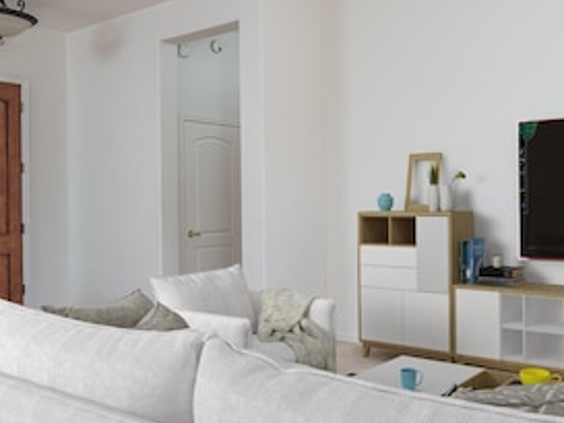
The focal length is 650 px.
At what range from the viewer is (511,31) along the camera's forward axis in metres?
3.97

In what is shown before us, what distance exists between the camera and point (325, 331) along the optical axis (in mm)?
3257

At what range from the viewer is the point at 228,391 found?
3.92 ft

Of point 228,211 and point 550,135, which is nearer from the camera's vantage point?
point 550,135

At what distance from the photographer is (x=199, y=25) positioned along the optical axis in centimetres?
494

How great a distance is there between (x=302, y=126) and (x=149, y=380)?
3.58 meters

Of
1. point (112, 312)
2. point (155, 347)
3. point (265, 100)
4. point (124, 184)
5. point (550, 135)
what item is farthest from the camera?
point (124, 184)

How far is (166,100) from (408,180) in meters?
2.08

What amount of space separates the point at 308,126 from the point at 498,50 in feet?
4.94

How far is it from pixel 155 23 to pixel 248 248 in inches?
80.3

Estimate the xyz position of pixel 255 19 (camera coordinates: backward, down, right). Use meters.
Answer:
(-4.52, -1.33, -0.17)

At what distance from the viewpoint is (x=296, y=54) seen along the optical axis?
476 centimetres

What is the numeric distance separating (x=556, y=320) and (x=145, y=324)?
103 inches

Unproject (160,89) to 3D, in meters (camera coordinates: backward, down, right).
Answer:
(-5.28, -0.97, -0.93)

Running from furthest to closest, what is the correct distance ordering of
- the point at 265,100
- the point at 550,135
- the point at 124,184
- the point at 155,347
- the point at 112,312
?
the point at 124,184, the point at 265,100, the point at 550,135, the point at 112,312, the point at 155,347

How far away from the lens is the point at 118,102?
566 cm

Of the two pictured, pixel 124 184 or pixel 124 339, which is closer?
pixel 124 339

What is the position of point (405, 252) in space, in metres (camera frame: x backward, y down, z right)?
(-4.18, 0.27, 0.83)

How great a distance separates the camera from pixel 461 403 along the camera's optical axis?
37.1 inches

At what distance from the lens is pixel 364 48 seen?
4.75m

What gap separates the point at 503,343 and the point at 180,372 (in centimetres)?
287

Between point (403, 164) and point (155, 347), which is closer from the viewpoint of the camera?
point (155, 347)

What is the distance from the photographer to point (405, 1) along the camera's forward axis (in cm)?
449
